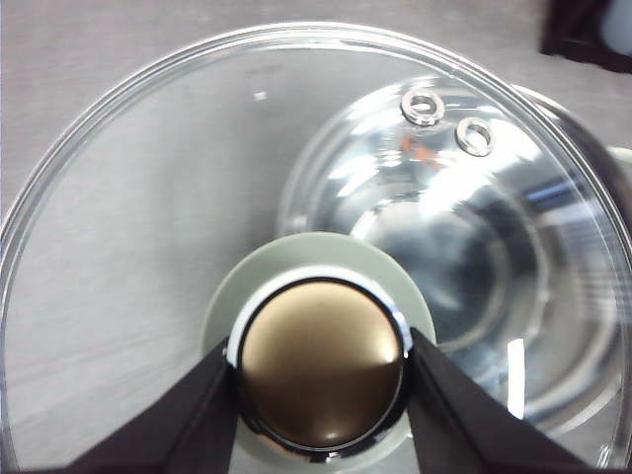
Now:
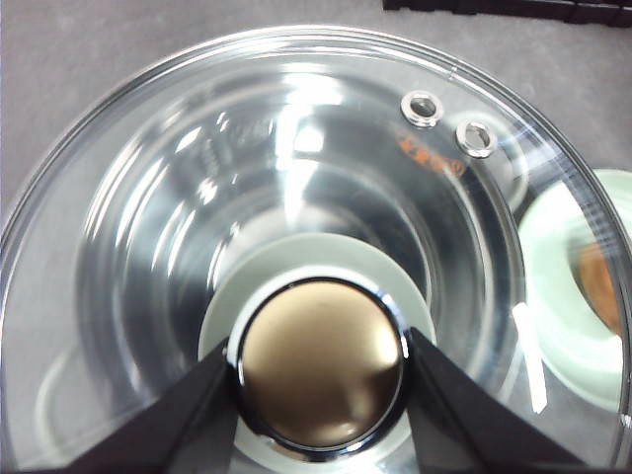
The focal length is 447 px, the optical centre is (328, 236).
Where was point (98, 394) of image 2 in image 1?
hidden
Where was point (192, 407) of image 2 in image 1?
on the gripper
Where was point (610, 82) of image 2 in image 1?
out of view
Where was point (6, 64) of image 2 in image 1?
[214, 34]
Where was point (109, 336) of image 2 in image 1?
hidden
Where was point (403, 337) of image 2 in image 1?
moved
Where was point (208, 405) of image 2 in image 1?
on the gripper
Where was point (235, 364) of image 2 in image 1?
moved
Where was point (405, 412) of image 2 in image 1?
on the gripper
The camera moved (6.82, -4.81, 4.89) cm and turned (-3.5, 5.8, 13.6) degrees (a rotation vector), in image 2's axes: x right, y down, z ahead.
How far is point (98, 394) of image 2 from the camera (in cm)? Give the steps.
In image 1: hidden, so can't triangulate
Depth: about 19.2 cm
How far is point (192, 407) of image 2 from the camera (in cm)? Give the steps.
In image 1: it moves with the camera, so can't triangulate
Depth: about 8.5 cm
